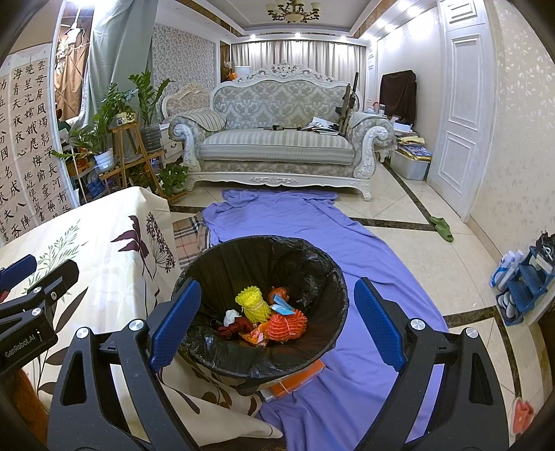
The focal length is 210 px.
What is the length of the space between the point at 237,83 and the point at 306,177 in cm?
140.0

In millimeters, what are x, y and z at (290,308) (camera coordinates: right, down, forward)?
(23, 154, 371)

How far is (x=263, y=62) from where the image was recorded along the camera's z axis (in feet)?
14.709

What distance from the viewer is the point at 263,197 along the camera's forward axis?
1678 mm

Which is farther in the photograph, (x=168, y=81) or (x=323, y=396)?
(x=168, y=81)

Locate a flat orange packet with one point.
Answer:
[301, 376]

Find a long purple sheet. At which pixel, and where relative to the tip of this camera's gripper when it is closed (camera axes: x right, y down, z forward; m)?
(354, 242), offset (0.457, 0.074, 1.100)

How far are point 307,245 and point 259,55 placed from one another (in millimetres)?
6049

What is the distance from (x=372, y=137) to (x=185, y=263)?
5.077 ft

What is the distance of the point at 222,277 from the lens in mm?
396

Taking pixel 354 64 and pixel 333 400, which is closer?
pixel 333 400

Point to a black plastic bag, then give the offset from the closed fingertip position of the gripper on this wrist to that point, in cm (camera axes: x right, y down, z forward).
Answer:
(314, 263), offset (6.3, 3.2, 23.9)

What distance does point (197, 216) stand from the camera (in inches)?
58.14

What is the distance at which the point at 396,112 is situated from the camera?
2594 mm

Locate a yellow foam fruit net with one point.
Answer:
[252,303]

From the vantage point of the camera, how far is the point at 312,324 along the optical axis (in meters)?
0.346

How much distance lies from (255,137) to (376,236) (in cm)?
114.7

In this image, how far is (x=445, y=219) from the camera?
1475 mm

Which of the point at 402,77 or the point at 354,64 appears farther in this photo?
the point at 354,64

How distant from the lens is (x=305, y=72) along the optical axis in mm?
1865

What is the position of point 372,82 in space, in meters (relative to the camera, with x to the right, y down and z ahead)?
(2.169, -3.283, 3.792)

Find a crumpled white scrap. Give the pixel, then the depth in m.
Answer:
(231, 316), 0.397 m

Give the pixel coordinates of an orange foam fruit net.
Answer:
[288,322]
